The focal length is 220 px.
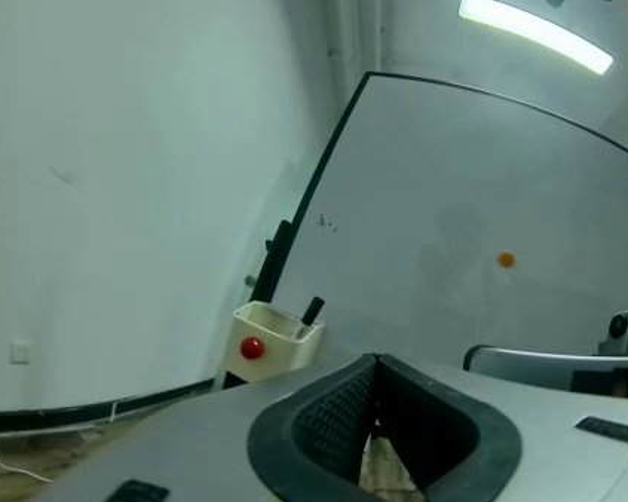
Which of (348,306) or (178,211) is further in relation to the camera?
(178,211)

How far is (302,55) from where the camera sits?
1.834 metres

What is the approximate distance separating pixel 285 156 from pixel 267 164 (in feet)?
0.907

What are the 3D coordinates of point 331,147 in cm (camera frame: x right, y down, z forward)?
(3.8, -26.8, 55.4)

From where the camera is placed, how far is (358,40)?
1.846 meters

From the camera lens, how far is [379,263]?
426mm

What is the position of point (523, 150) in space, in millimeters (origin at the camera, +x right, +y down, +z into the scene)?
(542, -280, 399)

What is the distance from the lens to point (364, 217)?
465 millimetres

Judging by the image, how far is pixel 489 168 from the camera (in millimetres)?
415

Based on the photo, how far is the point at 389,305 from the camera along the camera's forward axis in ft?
1.299

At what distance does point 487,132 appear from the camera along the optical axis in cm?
44.4

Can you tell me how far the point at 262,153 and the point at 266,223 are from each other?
65.5cm

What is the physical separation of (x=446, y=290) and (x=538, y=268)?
0.223 meters

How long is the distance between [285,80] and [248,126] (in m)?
0.629

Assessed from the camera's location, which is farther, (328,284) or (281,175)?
(281,175)

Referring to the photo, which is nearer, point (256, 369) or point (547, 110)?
point (256, 369)

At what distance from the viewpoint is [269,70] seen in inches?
62.81

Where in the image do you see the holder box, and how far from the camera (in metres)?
(273, 333), 0.328 metres

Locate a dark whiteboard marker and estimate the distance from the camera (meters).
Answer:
[312, 311], 0.325 meters
